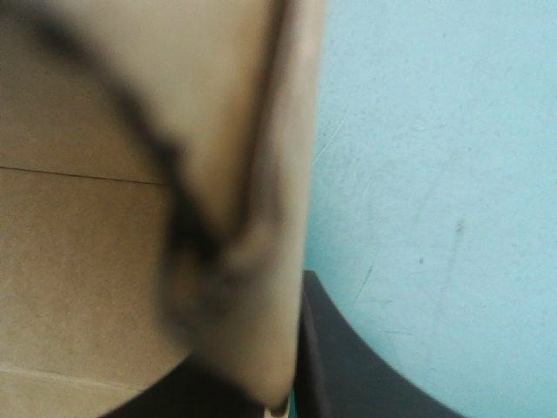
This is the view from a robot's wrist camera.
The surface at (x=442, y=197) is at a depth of 31.6 cm.
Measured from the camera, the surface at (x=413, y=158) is 31.8 cm away.
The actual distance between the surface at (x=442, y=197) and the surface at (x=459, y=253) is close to 4.2 cm.
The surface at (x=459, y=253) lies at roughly 31.2 cm from the camera.
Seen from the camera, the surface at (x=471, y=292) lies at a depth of 31.0 cm.
